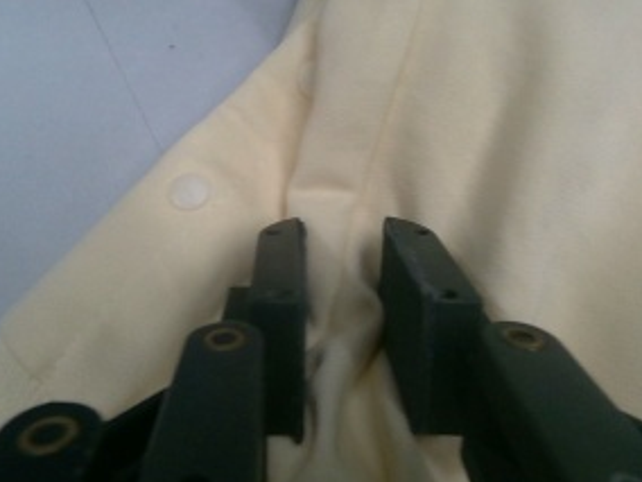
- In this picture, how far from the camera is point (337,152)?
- Looks like 10.9 cm.
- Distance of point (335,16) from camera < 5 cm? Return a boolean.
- false
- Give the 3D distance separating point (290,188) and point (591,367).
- 7.0 cm
